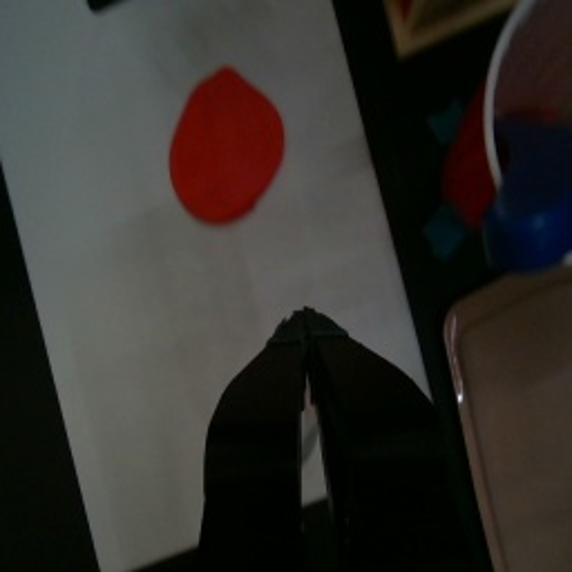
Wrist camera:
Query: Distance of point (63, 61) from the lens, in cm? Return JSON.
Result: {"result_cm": 30.9}
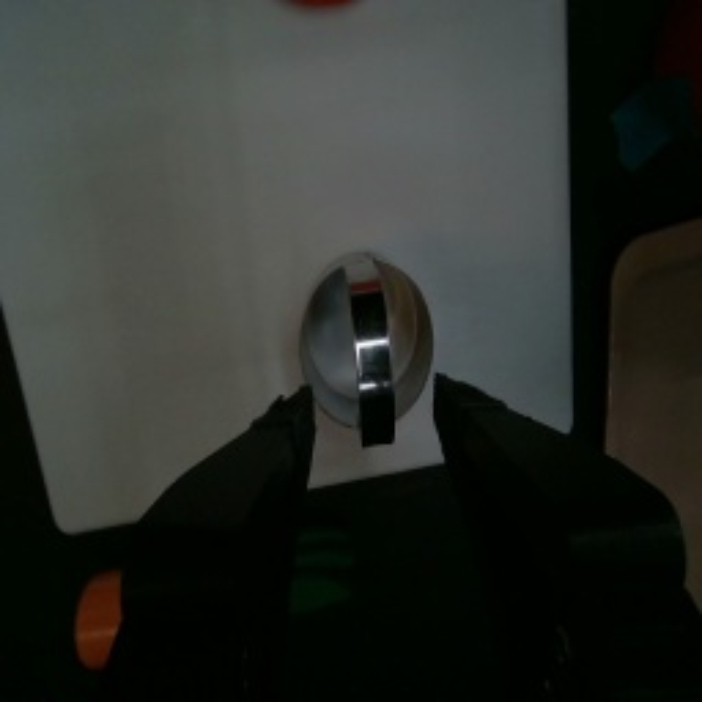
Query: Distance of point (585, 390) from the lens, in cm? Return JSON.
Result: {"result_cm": 23.5}
